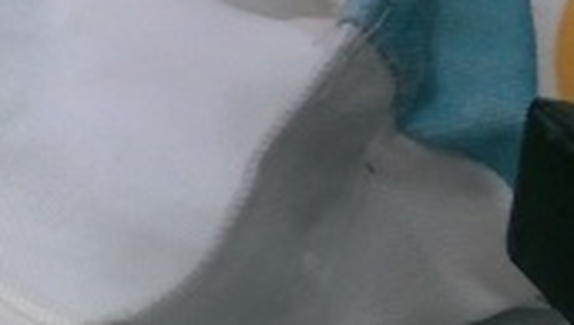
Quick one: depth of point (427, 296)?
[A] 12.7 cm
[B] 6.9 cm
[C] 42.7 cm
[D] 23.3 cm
A
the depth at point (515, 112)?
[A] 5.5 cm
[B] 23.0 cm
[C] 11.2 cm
C
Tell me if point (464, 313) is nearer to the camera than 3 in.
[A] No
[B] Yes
A
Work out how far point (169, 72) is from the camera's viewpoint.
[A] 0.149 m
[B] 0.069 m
A
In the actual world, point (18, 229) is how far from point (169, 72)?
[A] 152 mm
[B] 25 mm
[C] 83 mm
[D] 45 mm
D
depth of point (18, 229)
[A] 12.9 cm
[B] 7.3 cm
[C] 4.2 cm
A
